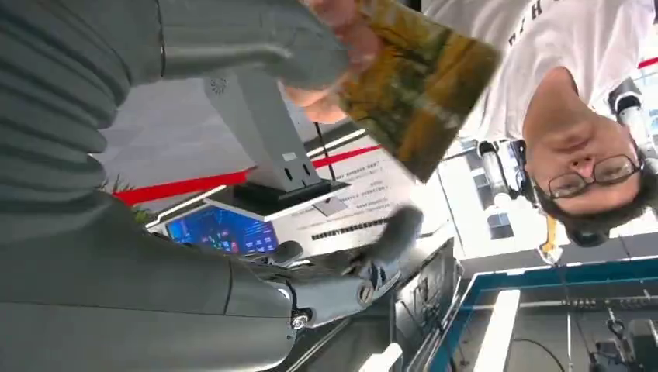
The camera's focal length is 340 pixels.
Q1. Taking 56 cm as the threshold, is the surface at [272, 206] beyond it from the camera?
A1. Yes

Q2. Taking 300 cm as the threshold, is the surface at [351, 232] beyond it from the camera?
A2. Yes

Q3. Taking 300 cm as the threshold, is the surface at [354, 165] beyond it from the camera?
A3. Yes

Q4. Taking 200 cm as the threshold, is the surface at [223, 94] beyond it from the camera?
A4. No

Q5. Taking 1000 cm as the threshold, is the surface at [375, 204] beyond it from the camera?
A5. No

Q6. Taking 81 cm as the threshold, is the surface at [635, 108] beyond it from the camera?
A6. Yes

